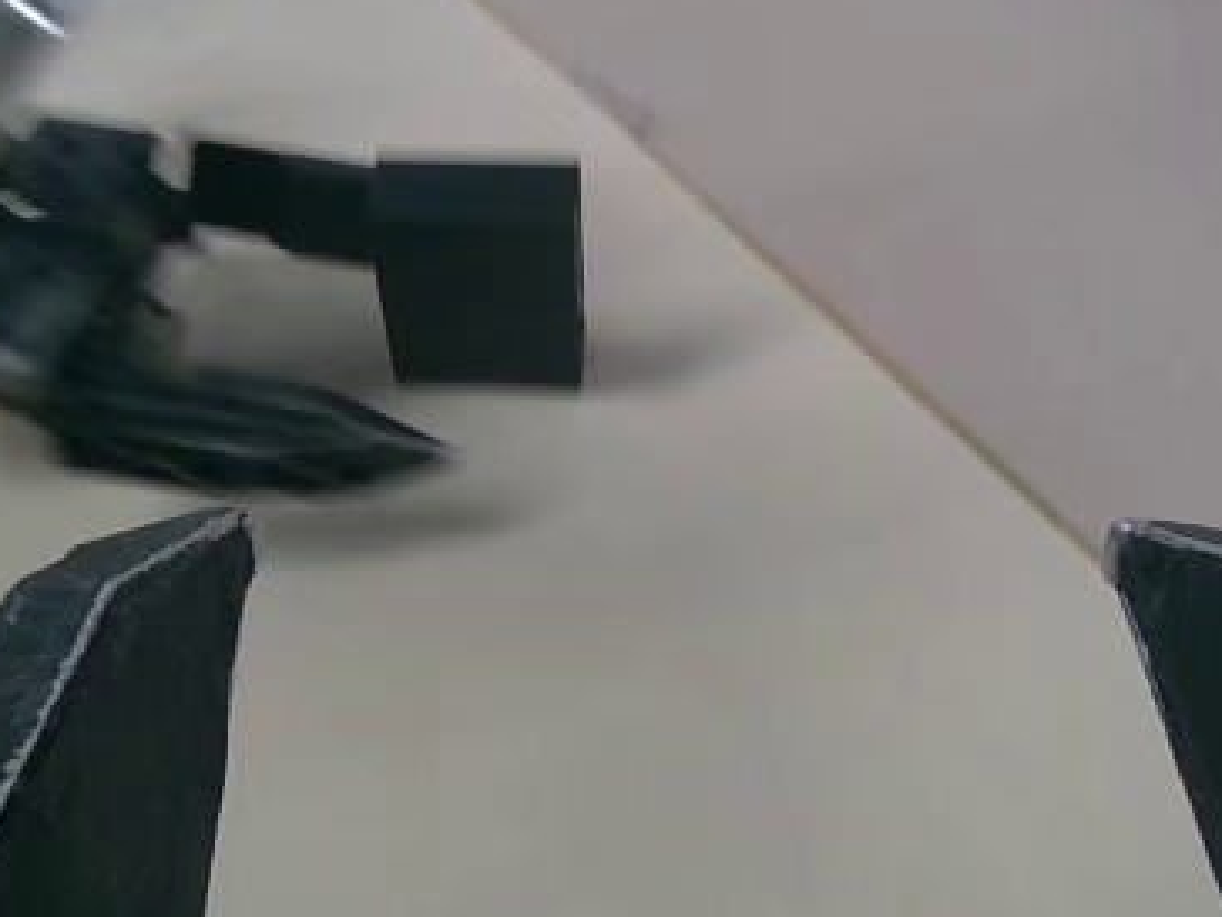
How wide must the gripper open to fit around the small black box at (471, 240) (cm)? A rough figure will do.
4 cm.
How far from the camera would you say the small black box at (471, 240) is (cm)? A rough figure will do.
27 cm.
